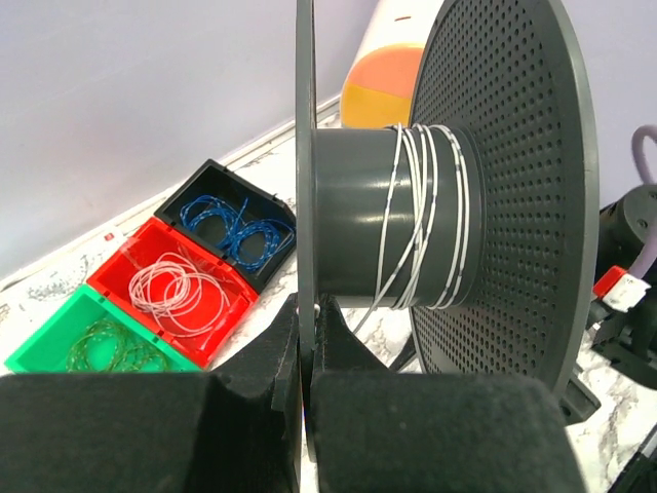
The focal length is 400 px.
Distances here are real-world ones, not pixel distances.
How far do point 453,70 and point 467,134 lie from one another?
3.6cm

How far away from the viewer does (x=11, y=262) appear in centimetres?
57.0

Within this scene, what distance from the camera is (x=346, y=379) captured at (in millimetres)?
34

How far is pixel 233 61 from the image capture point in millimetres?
568

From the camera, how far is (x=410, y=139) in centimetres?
15.4

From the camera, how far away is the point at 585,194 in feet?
0.328

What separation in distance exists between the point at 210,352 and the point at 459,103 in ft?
1.481

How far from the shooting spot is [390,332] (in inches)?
23.12

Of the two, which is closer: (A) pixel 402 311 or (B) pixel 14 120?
(B) pixel 14 120

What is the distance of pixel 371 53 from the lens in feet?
1.685

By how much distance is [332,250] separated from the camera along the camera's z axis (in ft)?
0.491

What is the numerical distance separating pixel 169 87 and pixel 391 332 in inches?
17.92

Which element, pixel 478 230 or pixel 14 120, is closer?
pixel 478 230

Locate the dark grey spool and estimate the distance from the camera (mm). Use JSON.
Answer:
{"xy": [359, 216], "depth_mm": 148}

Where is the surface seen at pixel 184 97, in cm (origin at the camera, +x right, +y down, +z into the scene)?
(-20.6, -21.5, 55.7)

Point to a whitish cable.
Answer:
(425,204)

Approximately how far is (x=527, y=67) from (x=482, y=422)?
0.417 ft

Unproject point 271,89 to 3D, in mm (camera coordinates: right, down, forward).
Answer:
(-100, -266, 660)
